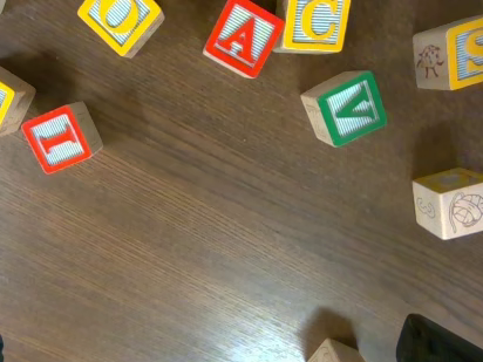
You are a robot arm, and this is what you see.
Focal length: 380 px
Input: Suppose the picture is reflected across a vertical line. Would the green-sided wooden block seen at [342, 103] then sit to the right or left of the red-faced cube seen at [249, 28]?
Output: Left
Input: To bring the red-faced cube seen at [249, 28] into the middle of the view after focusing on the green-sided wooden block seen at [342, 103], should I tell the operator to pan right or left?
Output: Left
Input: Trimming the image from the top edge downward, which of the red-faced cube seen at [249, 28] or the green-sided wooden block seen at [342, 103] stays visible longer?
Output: The green-sided wooden block
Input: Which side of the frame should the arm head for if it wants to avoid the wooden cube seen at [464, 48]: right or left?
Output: Left
